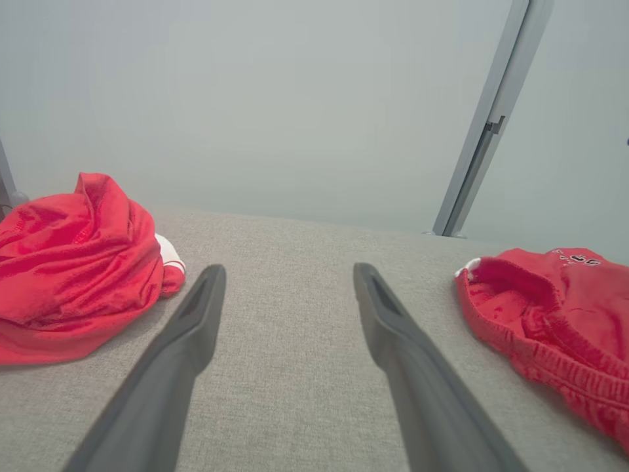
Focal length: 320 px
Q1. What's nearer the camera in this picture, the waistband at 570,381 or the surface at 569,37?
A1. waistband at 570,381

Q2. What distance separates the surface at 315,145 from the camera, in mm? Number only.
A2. 629

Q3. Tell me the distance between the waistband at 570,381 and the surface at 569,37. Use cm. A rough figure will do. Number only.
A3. 63

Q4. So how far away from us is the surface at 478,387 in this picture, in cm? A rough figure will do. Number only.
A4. 22

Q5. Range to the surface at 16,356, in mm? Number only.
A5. 182

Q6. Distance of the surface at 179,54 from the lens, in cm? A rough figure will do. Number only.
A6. 54

